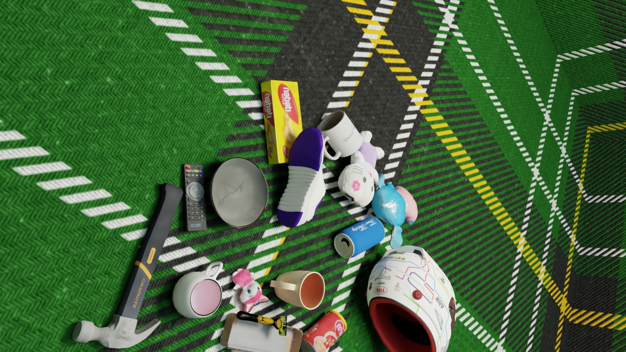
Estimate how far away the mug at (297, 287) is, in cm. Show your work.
Opposite edges: (269, 285), (325, 285)
Actual span ≈ 13.0 cm
Apparent span = 325 − 269 = 56 px
Focal length ≈ 450 px
Depth = focal length × actual span / apparent span = 450 × 13.0 / 56 = 104.5 cm
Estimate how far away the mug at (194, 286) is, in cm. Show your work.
Opposite edges: (208, 264), (208, 316)
Actual span ≈ 10.4 cm
Apparent span = 316 − 264 = 52 px
Depth = focal length × actual span / apparent span = 450 × 10.4 / 52 = 90.0 cm
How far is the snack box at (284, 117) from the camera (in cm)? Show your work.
Opposite edges: (277, 80), (285, 163)
Actual span ≈ 20.5 cm
Apparent span = √((285 − 277)² + (163 − 80)²) = 83 px
Depth = focal length × actual span / apparent span = 450 × 20.5 / 83 = 111.1 cm
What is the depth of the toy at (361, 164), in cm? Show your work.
Opposite edges: (371, 133), (341, 192)
Actual span ≈ 18.6 cm
Apparent span = √((371 − 341)² + (192 − 133)²) = 66 px
Depth = focal length × actual span / apparent span = 450 × 18.6 / 66 = 126.8 cm
